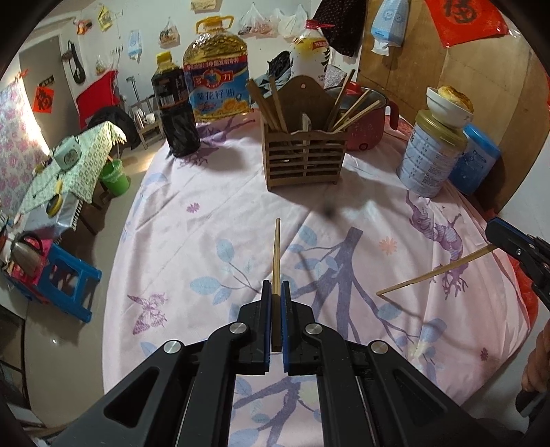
The point at <209, 265> lies at roughly 30 cm from the camera.
The range from the camera to the point at <130, 140> is 176 cm.
In this image, the depth of the point at <121, 331> is roughly 23 cm.
Out of the point at <186, 217> and the point at <138, 148>, the one further from the camera is the point at <138, 148>.
Between the point at <437, 141> and the point at <119, 118>, the greater distance from the camera belongs to the point at <119, 118>.
Going straight from the point at <121, 331> to the point at <186, 217> covers 23 cm.
